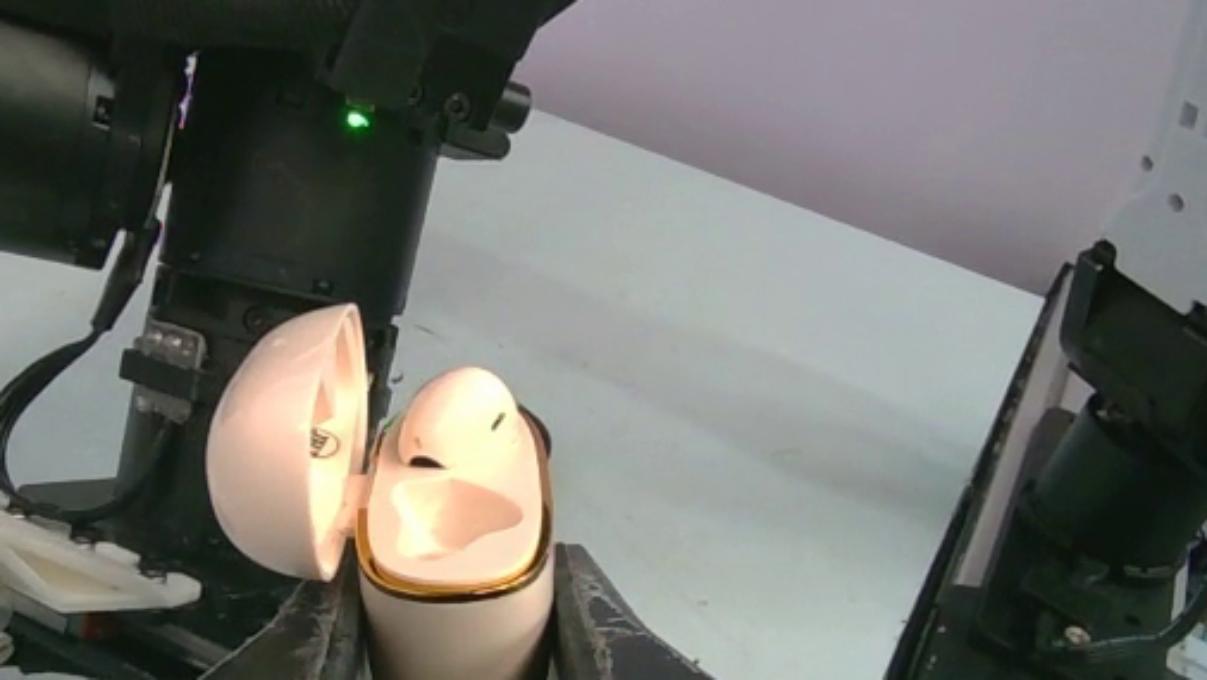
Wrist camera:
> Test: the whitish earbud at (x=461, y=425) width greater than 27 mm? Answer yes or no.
no
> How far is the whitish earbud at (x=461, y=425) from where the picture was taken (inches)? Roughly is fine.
Looks like 5 in.
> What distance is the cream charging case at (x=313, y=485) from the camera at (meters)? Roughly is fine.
Depth: 0.11 m.
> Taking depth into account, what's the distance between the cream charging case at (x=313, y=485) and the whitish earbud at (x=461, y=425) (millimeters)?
Around 22 mm, point to point.
